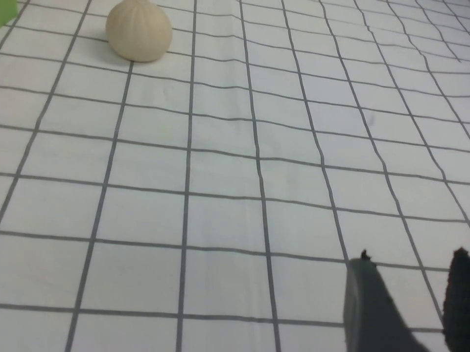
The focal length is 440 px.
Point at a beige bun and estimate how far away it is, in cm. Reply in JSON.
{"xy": [138, 30], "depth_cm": 33.7}
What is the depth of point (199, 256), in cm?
24.3
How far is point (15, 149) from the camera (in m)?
0.270
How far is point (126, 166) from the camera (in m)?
0.278
